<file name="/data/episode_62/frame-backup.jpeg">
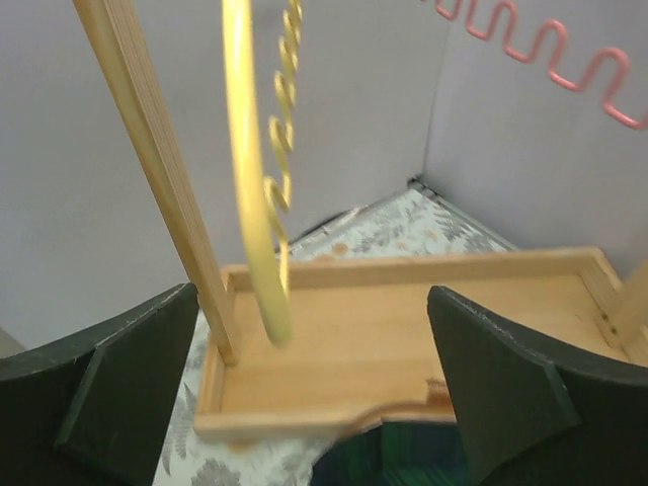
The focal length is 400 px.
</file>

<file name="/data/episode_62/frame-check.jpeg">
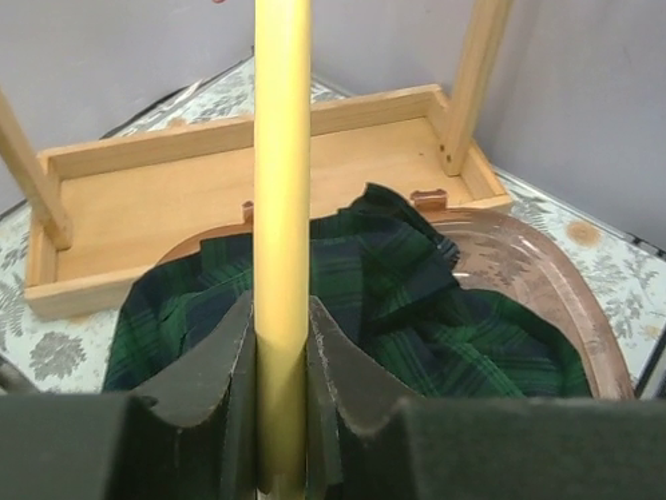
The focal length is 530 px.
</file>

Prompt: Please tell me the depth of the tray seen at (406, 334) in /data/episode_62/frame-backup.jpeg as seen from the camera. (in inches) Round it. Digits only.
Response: 22

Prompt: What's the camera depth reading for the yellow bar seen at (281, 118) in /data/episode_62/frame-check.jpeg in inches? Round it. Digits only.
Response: 4

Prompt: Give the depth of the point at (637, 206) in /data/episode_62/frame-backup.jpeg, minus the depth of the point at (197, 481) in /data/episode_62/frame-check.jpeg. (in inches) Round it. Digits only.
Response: 18

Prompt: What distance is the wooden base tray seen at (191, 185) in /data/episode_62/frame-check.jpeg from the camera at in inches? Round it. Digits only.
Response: 27

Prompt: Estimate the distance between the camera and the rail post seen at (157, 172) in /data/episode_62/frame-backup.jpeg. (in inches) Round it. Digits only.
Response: 12

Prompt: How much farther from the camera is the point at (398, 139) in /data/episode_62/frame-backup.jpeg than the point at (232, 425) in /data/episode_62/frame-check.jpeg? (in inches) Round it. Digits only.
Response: 26

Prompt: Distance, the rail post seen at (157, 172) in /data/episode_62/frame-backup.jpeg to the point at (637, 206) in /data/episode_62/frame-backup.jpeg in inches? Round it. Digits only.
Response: 23

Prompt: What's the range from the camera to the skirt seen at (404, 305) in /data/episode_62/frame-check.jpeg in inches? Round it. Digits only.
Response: 16

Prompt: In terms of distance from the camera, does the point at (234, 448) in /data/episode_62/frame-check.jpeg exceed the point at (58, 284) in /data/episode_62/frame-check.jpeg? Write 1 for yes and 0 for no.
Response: 0

